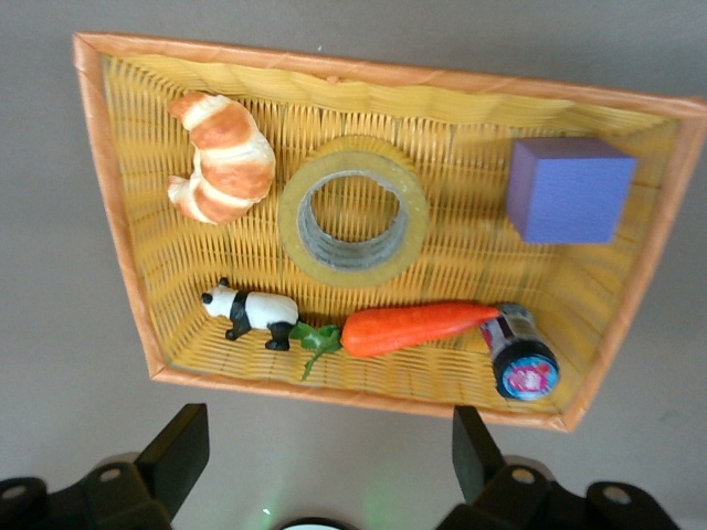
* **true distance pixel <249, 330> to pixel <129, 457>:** 32 cm
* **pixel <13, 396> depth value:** 51 cm
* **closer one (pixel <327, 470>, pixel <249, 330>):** pixel <249, 330>
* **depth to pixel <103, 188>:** 30 cm
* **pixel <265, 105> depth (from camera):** 33 cm
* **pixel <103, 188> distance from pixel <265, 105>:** 13 cm
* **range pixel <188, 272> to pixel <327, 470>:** 32 cm
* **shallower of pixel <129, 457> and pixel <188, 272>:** pixel <188, 272>
